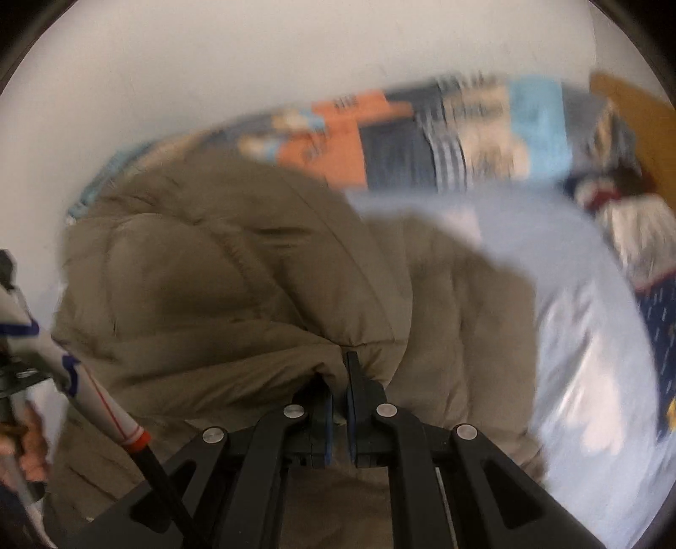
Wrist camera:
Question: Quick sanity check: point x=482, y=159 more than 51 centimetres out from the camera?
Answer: no

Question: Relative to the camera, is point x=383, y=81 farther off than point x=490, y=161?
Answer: yes

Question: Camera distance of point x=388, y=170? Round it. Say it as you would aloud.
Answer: thirty-nine centimetres

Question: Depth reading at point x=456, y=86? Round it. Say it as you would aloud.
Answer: thirty-eight centimetres

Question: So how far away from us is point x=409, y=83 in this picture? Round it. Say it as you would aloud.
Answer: sixty-two centimetres

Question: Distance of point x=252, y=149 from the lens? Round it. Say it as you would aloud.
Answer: forty-three centimetres

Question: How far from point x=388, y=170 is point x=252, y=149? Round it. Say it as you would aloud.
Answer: twenty-six centimetres

